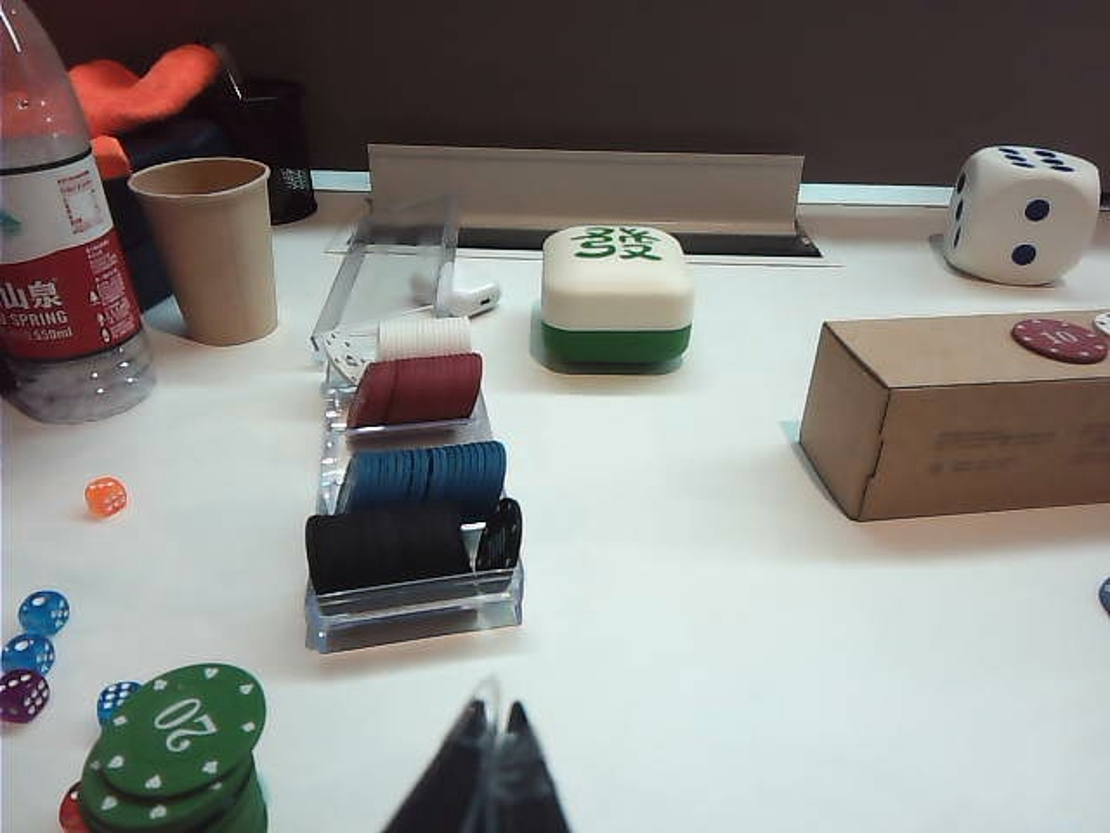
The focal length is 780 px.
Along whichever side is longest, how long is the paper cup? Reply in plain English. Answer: The span of the paper cup along its longest direction is 108 mm.
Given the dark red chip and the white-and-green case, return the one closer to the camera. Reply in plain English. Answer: In this photo, of the dark red chip and the white-and-green case, the one closer to the camera is the dark red chip.
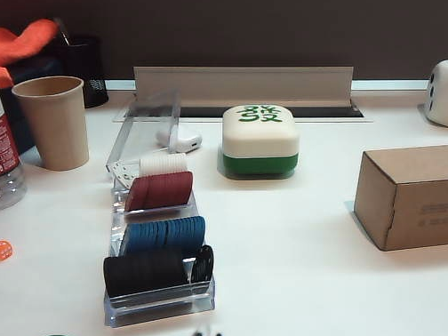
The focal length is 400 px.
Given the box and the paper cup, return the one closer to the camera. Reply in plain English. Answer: In this photo, of the box and the paper cup, the one closer to the camera is the box.
